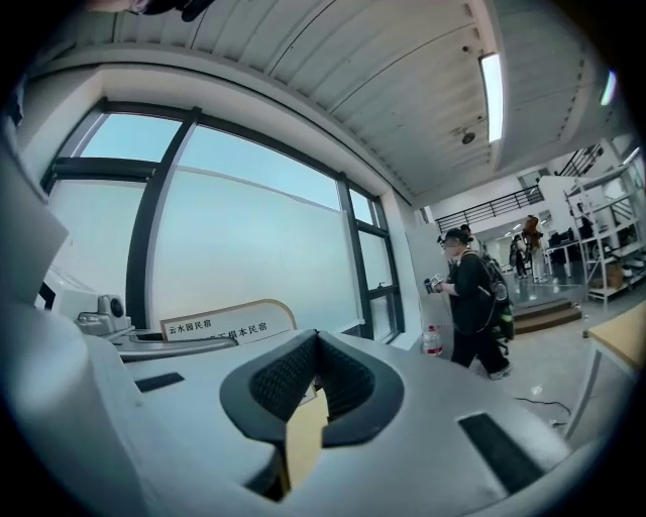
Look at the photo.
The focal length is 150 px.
the spot at x=392, y=251 z-depth: 2.18 meters.
nearest pick (the spot at x=354, y=195, the spot at x=409, y=199): The spot at x=354, y=195.
shallower of the spot at x=281, y=281 and the spot at x=389, y=174: The spot at x=281, y=281.
the spot at x=420, y=157 observed depth: 1.83 meters.
the spot at x=401, y=297 depth estimate: 2.03 meters.
